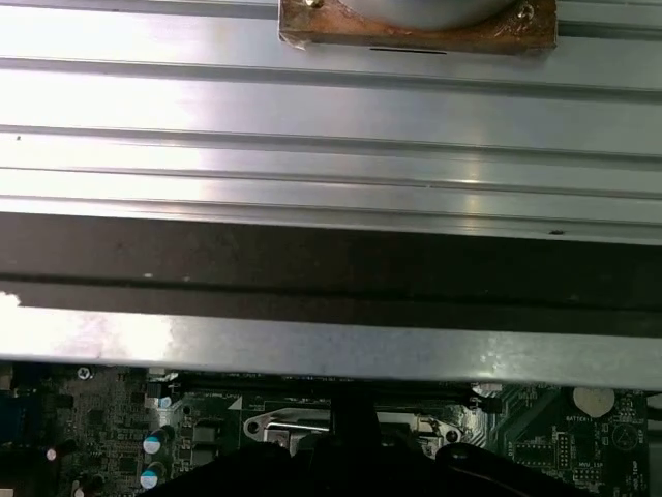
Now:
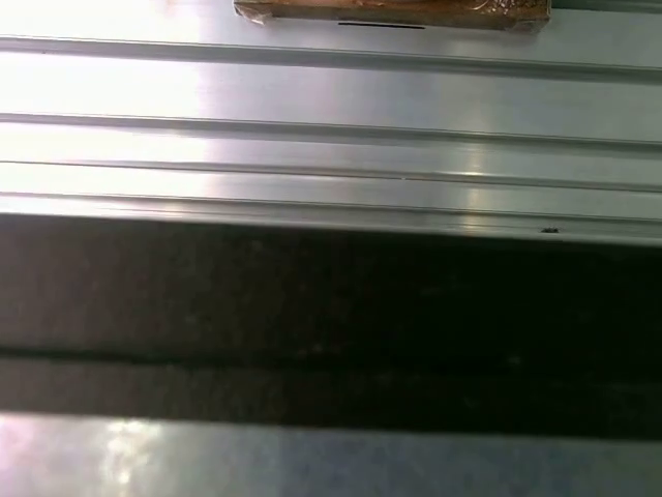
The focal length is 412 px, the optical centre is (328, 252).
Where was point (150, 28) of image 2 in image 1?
[202, 52]
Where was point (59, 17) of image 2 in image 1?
[124, 42]
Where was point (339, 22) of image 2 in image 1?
[371, 47]
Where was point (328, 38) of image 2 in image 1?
[359, 62]
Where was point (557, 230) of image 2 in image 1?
[563, 232]
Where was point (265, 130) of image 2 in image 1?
[303, 143]
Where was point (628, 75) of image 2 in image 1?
[627, 95]
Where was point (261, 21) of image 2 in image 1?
[302, 46]
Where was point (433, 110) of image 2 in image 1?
[452, 126]
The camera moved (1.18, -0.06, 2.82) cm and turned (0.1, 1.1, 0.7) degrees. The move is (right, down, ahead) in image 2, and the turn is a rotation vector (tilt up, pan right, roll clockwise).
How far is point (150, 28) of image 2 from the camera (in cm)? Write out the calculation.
In image 1: (202, 52)
Lens distortion: small
Without the rotation = (202, 52) rotated by (-0.1, -1.1, -0.7) degrees = (191, 53)
Parallax in x = 191 − 150 = 41 px
Pixels from centre = 191 − 328 = -137 px
Depth = (focal length × move right − pixels from centre × move ahead) / parallax = (412 × 1.18 − (-137) × 2.82) / 41 = (486.16 − (-386.34)) / 41 = 872.5 / 41 = 21.3 cm
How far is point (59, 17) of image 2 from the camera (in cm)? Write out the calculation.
In image 1: (124, 42)
Lens distortion: small
Without the rotation = (124, 42) rotated by (-0.1, -1.1, -0.7) degrees = (112, 43)
Parallax in x = 112 − 59 = 53 px
Pixels from centre = 112 − 328 = -216 px
Depth = (focal length × move right − pixels from centre × move ahead) / parallax = (412 × 1.18 − (-216) × 2.82) / 53 = (486.16 − (-609.12)) / 53 = 1095.28 / 53 = 20.7 cm
